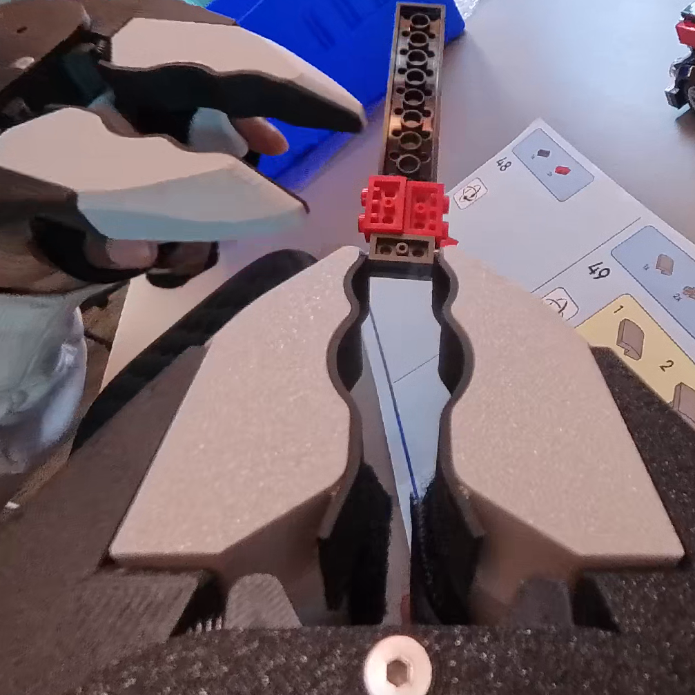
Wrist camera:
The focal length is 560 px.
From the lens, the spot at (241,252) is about 0.403 metres away.
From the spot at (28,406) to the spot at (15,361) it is 0.035 metres.
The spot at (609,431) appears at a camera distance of 0.078 metres.
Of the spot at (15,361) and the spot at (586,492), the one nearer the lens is the spot at (586,492).
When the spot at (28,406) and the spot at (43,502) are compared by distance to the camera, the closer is the spot at (43,502).
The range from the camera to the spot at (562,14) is 0.306 metres.
